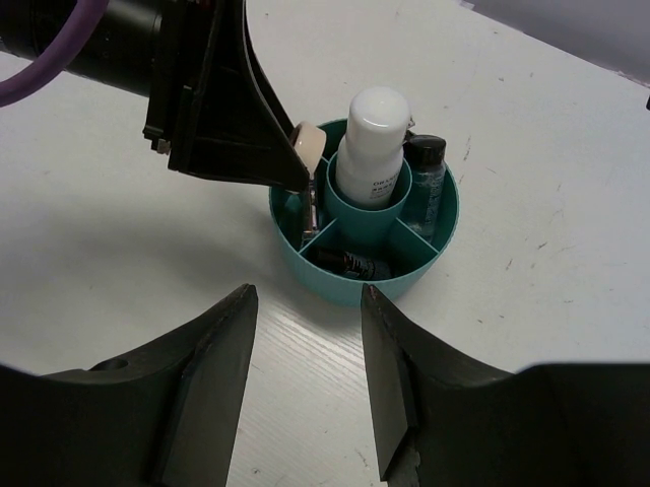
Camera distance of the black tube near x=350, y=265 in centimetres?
approximately 30.4 cm

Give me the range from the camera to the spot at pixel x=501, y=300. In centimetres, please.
approximately 37.9 cm

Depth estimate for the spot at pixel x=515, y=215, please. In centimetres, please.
approximately 41.7 cm

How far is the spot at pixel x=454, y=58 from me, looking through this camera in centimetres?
approximately 50.3 cm

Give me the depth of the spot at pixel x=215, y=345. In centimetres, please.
approximately 9.3 cm

